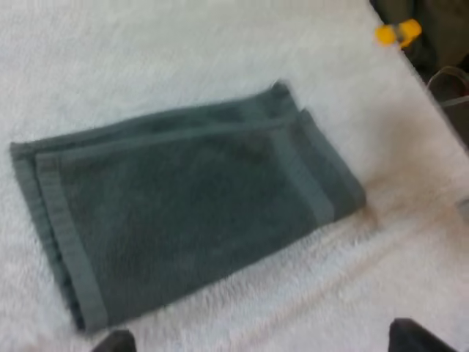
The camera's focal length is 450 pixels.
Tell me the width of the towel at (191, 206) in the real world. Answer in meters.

0.148

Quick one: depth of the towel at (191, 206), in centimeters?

35.5

